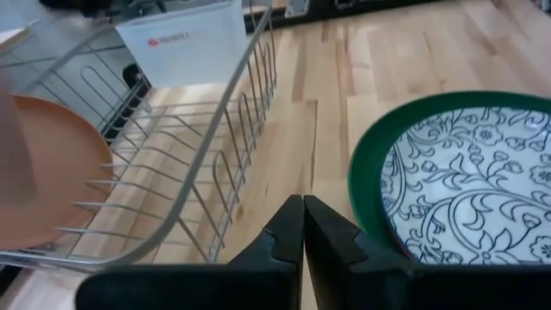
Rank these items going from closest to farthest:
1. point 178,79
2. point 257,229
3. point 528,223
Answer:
point 528,223 < point 257,229 < point 178,79

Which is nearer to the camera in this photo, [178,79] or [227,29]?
[227,29]

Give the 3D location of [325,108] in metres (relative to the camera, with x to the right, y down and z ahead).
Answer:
(0.072, -0.074, 0.420)

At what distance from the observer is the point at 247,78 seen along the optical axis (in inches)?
20.28

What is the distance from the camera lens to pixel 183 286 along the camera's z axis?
34 millimetres

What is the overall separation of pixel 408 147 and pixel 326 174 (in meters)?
0.10

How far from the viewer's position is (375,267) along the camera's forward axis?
0.06m

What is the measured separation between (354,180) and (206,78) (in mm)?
297

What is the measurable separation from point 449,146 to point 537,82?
19.1 centimetres

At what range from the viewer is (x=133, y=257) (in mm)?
156

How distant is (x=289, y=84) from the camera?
18.98 inches

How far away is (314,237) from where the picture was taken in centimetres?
8.2

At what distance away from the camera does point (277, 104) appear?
45.2 centimetres

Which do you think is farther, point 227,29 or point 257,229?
point 227,29

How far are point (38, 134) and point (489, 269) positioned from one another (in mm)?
450

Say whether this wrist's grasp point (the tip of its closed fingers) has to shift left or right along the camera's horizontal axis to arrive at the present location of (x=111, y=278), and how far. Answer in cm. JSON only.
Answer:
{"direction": "left", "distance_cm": 3.0}

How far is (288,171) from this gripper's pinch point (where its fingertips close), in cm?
24.4

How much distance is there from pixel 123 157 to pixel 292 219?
1.447 ft

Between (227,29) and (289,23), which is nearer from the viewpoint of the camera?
(227,29)

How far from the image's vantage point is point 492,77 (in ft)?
1.25

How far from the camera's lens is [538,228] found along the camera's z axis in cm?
22.1

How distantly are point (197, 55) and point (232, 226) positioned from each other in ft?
0.85

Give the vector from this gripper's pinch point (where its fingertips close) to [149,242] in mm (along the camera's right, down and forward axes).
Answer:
(-84, 30, 50)

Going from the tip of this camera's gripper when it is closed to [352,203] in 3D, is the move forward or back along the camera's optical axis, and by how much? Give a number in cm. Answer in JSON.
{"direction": "forward", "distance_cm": 14.8}

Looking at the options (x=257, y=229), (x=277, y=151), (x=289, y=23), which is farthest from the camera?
(x=289, y=23)

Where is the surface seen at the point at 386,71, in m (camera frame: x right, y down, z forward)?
(0.172, -0.137, 0.443)

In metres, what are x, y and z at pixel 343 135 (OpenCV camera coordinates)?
(0.088, -0.029, 0.373)
